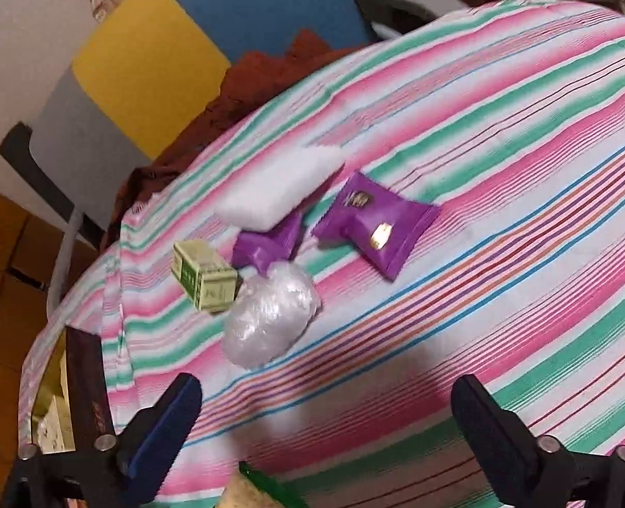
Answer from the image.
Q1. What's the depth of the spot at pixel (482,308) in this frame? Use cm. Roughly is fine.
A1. 15 cm

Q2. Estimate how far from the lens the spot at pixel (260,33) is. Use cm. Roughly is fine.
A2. 66 cm

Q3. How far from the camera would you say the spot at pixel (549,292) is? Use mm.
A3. 131 mm

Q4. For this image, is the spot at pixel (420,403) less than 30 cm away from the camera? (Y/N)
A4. Y

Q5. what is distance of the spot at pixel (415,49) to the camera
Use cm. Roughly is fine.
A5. 27 cm

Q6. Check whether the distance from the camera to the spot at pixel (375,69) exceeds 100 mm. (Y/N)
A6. Y

